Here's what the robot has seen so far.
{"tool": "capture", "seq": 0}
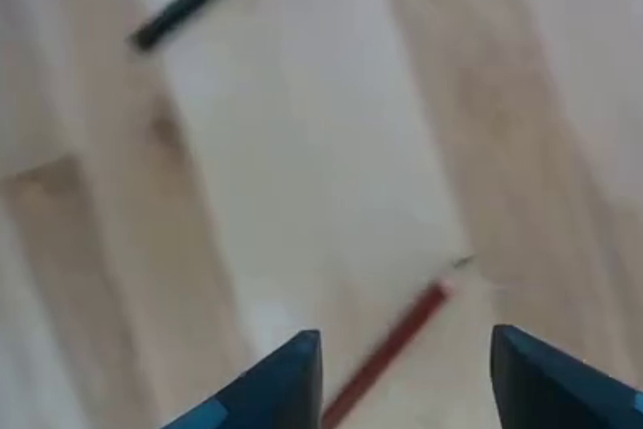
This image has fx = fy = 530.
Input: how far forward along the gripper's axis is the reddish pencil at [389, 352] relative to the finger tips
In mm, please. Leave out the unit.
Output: 77
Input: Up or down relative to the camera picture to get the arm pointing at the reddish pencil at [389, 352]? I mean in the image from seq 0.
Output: down
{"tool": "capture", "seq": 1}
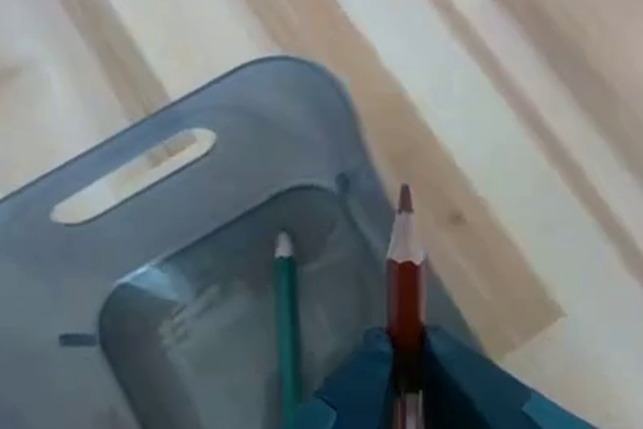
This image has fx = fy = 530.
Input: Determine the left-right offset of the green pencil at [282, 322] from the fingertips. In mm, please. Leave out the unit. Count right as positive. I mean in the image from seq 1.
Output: -41
